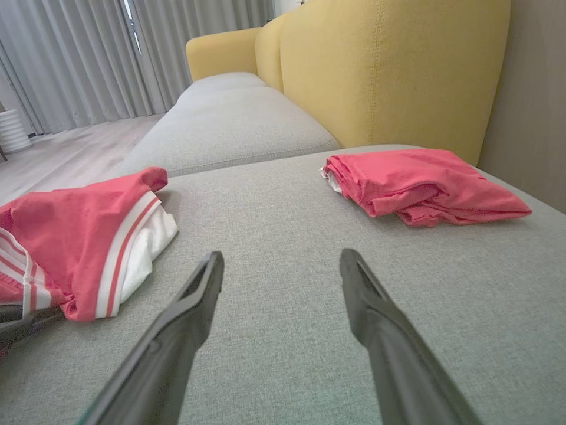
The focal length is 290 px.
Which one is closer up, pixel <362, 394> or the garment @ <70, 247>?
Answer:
pixel <362, 394>
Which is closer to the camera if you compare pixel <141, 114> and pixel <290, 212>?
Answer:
pixel <290, 212>
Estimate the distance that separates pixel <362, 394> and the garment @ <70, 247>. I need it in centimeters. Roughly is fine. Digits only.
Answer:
25
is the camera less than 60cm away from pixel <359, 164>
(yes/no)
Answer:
Yes.
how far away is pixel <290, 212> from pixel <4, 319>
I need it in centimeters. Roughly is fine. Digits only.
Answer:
25
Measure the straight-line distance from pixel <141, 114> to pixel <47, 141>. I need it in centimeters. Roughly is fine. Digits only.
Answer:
100
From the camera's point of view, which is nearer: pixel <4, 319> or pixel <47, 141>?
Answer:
pixel <4, 319>
